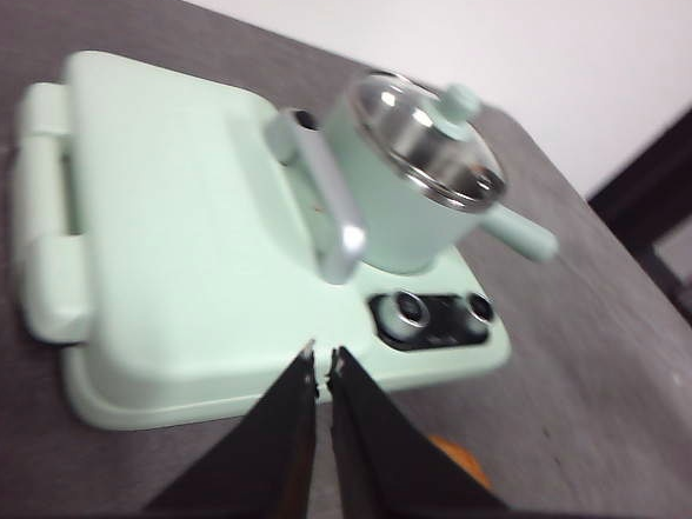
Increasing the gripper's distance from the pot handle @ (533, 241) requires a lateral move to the left.
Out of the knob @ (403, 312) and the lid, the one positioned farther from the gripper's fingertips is the lid.
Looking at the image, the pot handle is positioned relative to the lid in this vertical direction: down.
